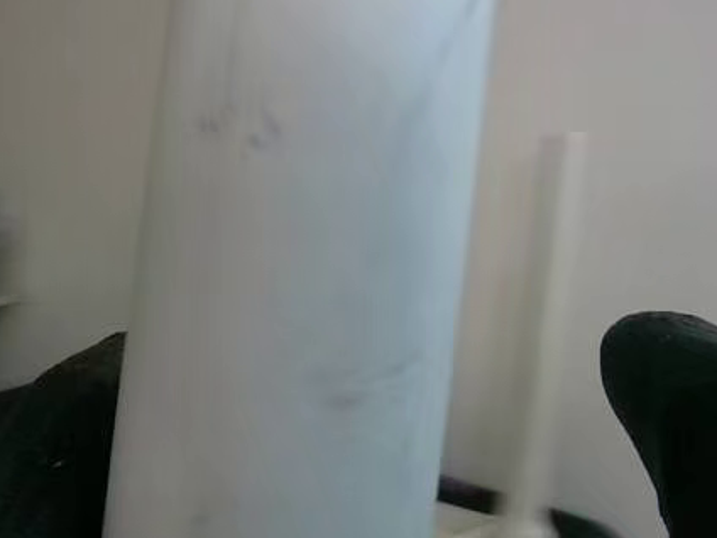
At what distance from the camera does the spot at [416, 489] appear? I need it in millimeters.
About 62mm
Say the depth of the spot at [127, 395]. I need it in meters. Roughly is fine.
About 0.06m
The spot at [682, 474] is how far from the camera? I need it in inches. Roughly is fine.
About 3in
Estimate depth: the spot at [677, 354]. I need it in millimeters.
About 83mm
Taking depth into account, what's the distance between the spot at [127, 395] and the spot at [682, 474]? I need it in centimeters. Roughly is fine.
About 6cm
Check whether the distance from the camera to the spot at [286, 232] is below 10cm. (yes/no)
Yes
